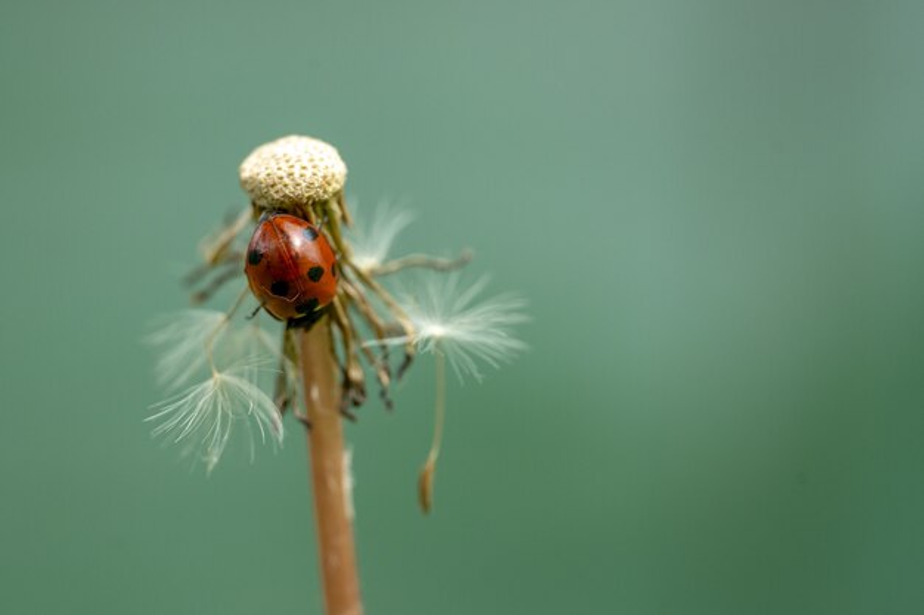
Operator: What's the straight distance from the dandelion seed head at column 217, row 416 over to the white dandelion seed at column 464, row 323 (cm)?
Robot: 2
Operator: Okay, and how long is the dandelion seed stalk at column 436, row 437 (cm)?
Robot: 1
